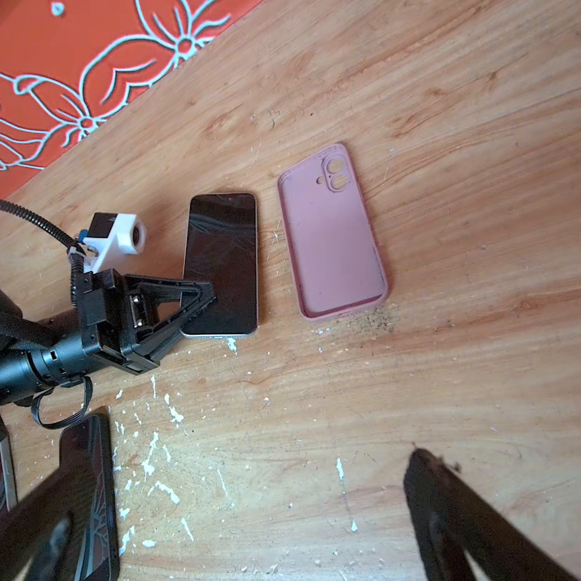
How much farther forward along the gripper's axis is the empty pink phone case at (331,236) than the fingertips? Measure in cm. A rough figure will do. Answer in JSON.
Answer:
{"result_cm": 21}
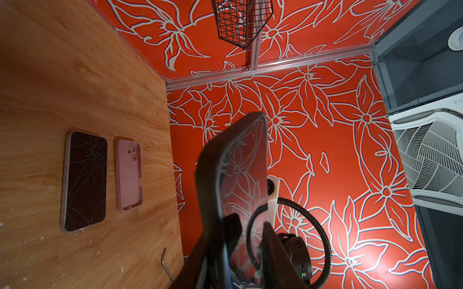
How much farther forward along the gripper's axis is the pink case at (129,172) than the fingertips? Measure in cm. A rough figure will do. Answer in JSON.
Answer:
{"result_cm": 25}
